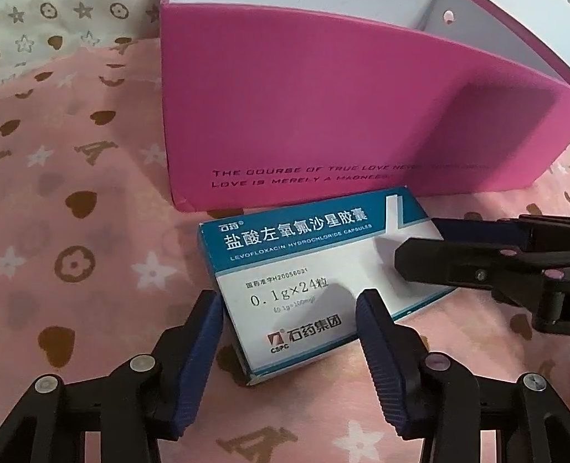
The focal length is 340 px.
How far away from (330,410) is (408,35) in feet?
0.483

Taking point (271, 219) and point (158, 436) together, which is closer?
point (158, 436)

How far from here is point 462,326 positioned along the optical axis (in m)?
0.155

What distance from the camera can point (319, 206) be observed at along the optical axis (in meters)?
0.155

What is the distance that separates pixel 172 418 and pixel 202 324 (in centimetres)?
3.6

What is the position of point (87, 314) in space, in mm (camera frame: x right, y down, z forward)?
(-85, 37, 127)

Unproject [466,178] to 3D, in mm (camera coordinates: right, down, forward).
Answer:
(119, -34, 200)

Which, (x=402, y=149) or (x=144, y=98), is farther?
(x=144, y=98)

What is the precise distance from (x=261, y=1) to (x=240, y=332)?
1.025 feet

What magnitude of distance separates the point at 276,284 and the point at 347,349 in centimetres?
4.6

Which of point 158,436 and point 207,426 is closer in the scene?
point 158,436

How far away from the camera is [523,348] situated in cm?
15.1

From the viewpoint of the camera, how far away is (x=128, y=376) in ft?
0.237

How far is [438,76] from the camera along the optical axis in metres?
0.123

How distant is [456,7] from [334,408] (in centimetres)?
38.8

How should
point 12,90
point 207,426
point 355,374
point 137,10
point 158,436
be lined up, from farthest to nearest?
point 137,10 > point 12,90 > point 355,374 > point 207,426 > point 158,436

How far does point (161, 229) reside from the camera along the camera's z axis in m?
0.160

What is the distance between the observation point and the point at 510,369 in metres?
0.143

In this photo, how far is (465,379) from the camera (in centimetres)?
6.8

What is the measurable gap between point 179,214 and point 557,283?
163mm

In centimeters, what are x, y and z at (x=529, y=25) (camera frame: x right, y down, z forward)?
(39.2, -32.2, 36.3)

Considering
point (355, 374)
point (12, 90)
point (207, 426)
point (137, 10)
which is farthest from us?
point (137, 10)

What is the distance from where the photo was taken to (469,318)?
15.9cm
